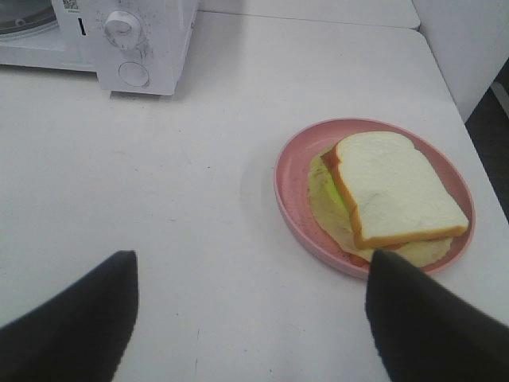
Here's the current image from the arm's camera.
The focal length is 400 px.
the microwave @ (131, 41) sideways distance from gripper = Left 12.6 cm
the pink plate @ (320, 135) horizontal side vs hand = Right
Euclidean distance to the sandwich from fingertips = 29.2 cm
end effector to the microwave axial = 36.0 cm
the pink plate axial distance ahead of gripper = 36.2 cm
